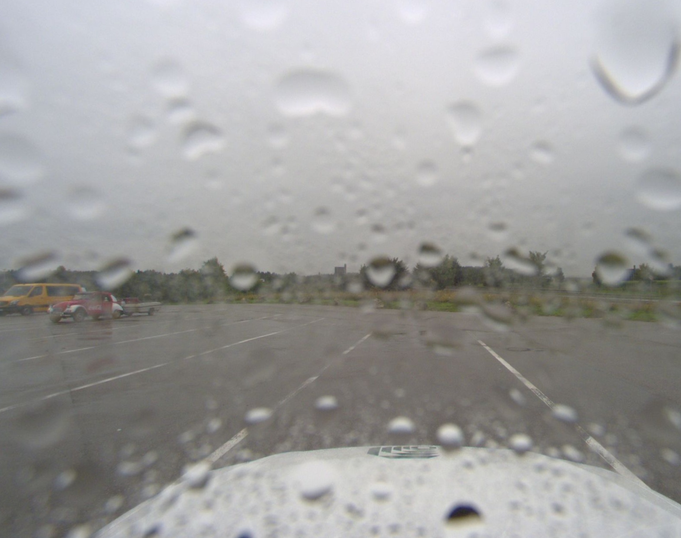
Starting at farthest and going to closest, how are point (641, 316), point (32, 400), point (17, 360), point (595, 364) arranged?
point (641, 316), point (17, 360), point (595, 364), point (32, 400)

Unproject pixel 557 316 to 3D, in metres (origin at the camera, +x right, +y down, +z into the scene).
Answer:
(10.47, 2.22, 18.97)

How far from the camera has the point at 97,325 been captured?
77.7ft

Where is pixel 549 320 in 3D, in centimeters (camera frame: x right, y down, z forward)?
(923, 221, 1735)

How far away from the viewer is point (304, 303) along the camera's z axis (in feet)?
128

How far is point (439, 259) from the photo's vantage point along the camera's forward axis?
61242 mm

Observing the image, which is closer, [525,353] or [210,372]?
[210,372]

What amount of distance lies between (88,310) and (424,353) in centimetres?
1981

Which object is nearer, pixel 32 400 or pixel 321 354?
pixel 32 400

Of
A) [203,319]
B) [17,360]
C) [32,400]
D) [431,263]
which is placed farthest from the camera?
[431,263]

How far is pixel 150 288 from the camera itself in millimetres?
80605

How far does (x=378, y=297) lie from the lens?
116 feet

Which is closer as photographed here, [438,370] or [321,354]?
[438,370]

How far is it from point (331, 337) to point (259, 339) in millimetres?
2242

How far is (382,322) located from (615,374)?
13.6 meters

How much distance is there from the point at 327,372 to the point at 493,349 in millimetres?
4704

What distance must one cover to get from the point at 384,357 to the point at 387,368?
1.33 m

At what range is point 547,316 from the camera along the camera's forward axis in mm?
19242

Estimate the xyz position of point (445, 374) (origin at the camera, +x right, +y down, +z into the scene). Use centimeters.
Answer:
(187, 182, 713)

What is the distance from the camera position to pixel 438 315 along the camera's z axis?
862 inches

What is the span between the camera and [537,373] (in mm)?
7012

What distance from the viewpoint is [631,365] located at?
719 centimetres

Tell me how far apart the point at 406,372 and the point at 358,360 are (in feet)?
5.93
